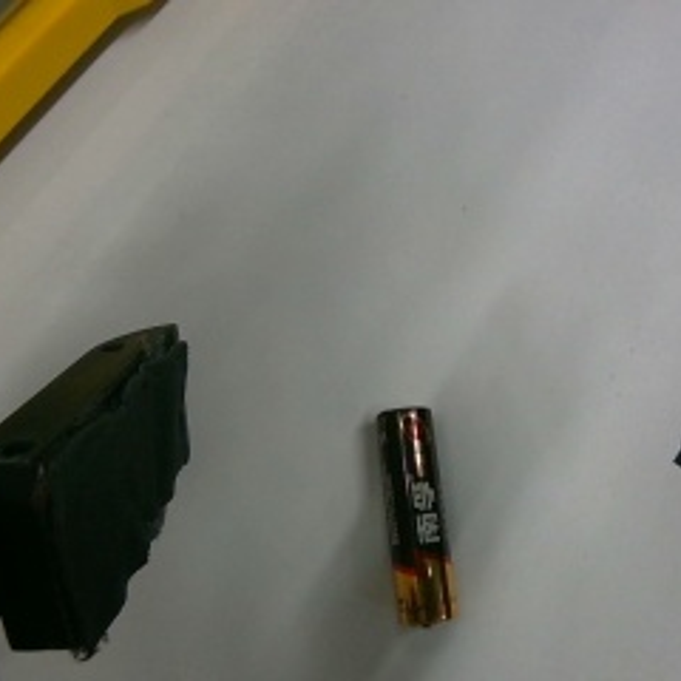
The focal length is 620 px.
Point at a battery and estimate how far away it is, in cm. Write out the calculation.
Location: (418, 549)
Endpoints: (401, 411), (429, 624)
Span in pixels = sqrt((429 - 401)^2 + (624 - 411)^2) = 215 px
Real span: about 4.8 cm
Distance from the camera = focal length * real span / span in pixels = 620 * 4.8 / 215 = 13.8 cm
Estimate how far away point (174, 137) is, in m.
0.18
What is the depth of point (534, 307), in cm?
17.2
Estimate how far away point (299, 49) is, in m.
0.19
